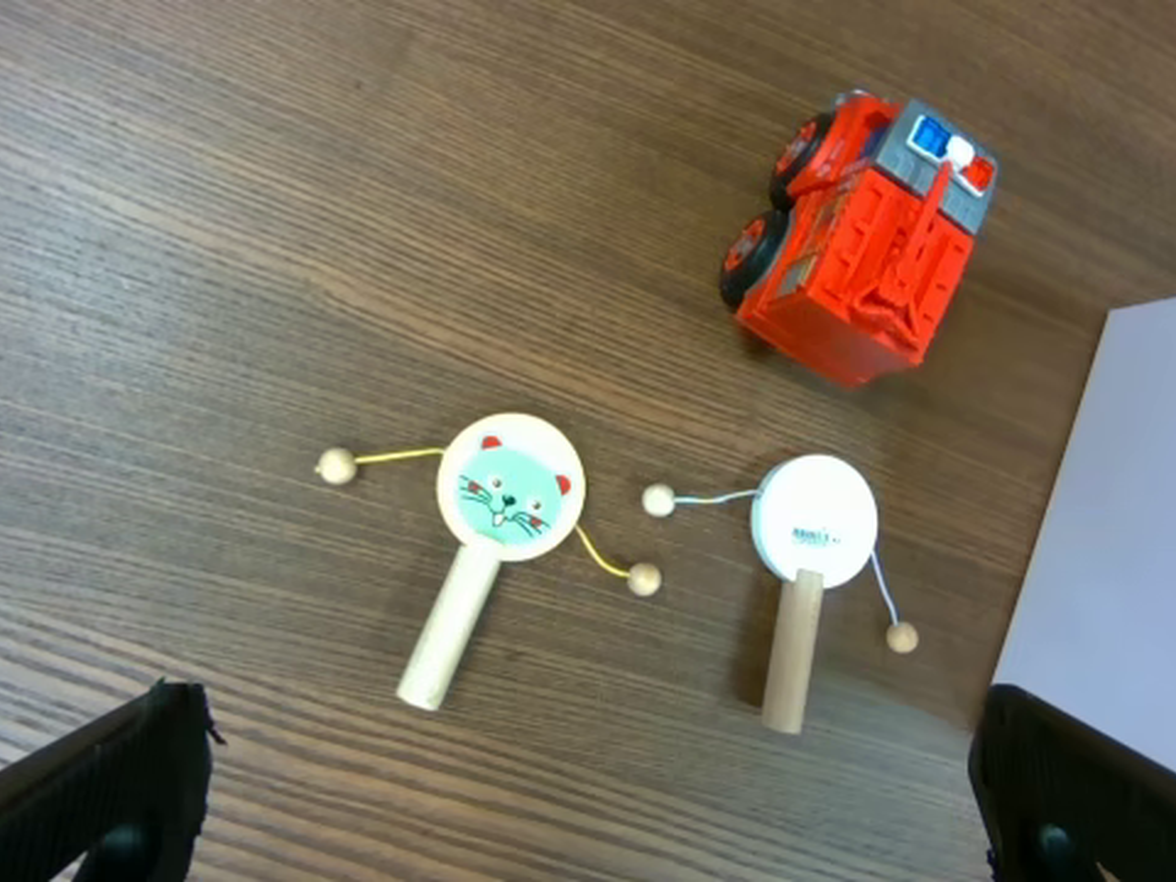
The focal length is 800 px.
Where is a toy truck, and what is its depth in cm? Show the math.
Position in the image: (844, 265)
Edge pixels: (794, 360), (932, 111)
Size in pixels = √((932 − 794)² + (360 − 111)²) = 285 px
Actual size ≈ 8.6 cm
Distance from the camera = focal length × actual size / size in pixels = 800 × 8.6 / 285 = 24.1 cm
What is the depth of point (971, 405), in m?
0.323
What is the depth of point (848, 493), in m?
0.298
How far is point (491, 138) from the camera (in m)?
0.279
